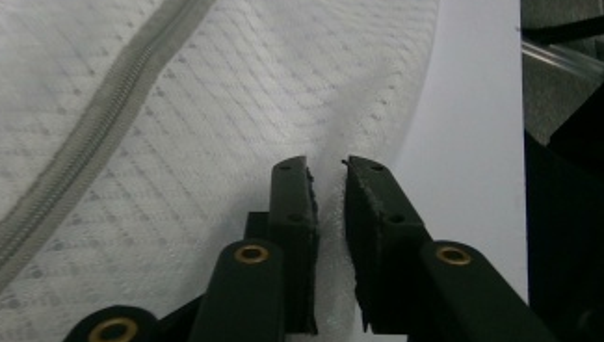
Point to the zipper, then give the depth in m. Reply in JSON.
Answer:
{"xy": [86, 166], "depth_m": 0.088}

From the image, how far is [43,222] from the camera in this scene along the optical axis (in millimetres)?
82

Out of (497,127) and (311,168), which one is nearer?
(311,168)

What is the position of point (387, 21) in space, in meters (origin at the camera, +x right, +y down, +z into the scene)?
(0.034, -0.059, 0.160)

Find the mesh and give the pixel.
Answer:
[288, 54]

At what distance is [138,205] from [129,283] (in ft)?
0.055

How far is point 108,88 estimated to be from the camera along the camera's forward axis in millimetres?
95

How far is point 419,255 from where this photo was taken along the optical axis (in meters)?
0.071

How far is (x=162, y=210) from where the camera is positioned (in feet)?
0.294

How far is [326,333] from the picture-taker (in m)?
0.097

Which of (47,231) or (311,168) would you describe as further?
(311,168)

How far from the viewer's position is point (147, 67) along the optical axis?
3.99 inches

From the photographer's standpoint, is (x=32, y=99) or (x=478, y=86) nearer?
(x=32, y=99)

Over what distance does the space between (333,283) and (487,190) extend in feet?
0.240

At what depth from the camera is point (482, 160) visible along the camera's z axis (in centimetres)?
14.9

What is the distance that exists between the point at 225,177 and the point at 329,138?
0.033m

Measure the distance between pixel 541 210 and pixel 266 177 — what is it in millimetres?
228

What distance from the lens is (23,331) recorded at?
75 millimetres

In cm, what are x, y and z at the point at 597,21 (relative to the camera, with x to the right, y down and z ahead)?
(84.2, -42.7, 115.7)
